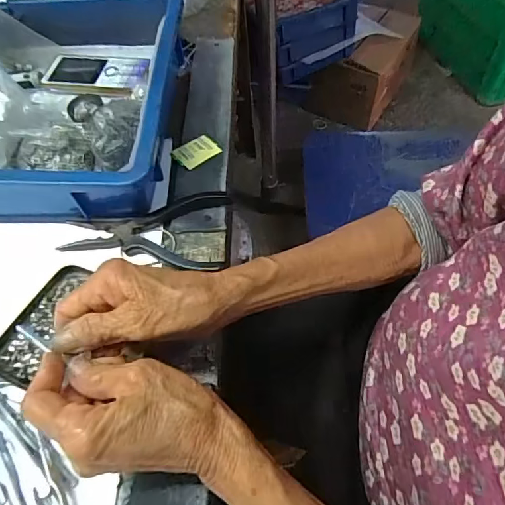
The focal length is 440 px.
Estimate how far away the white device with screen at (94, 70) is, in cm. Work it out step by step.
Opposite edges: (46, 70), (148, 75)
True span ≈ 12.1 cm
Apparent span = sqrt((148 - 46)^2 + (75 - 70)^2) = 102 px
Distance = focal length * true span / apparent span = 440 * 12.1 / 102 = 52.2 cm
